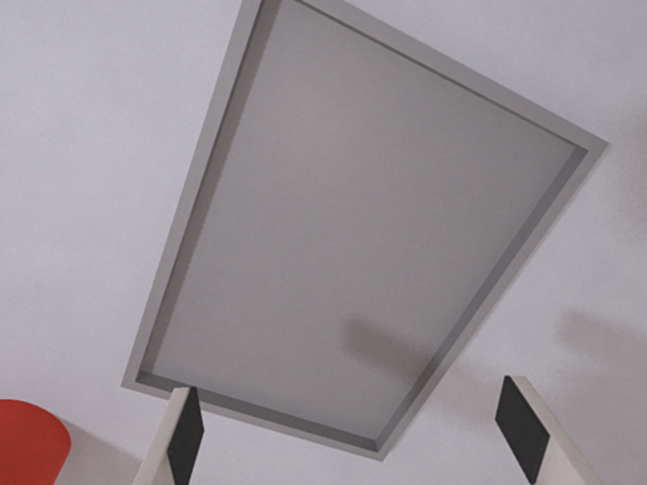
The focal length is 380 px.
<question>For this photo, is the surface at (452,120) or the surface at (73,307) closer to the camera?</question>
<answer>the surface at (452,120)</answer>
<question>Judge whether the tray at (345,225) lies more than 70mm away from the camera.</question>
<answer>yes</answer>
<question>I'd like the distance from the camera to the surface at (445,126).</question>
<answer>153mm</answer>
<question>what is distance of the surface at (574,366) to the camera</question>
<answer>208mm</answer>
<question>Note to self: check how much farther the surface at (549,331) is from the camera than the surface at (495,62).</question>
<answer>51mm</answer>
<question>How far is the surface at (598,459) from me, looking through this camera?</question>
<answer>238mm</answer>
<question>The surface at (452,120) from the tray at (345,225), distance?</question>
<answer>61mm</answer>
